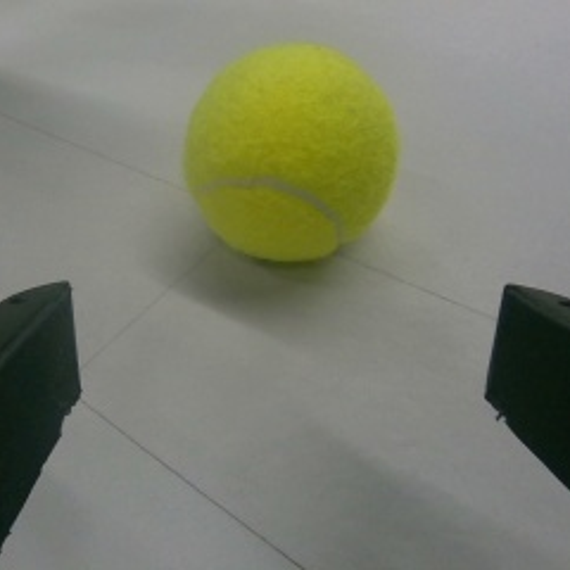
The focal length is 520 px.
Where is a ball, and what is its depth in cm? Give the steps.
Pixel: (293, 136)
Edge pixels: (293, 43), (293, 260)
Size in pixels = 260 − 43 = 217 px
Physical size ≈ 6.2 cm
Distance from the camera = focal length × physical size ÷ size in pixels = 520 × 6.2 ÷ 217 = 14.9 cm
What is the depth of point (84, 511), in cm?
12.5
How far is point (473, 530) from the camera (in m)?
0.12
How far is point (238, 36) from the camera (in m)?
0.32
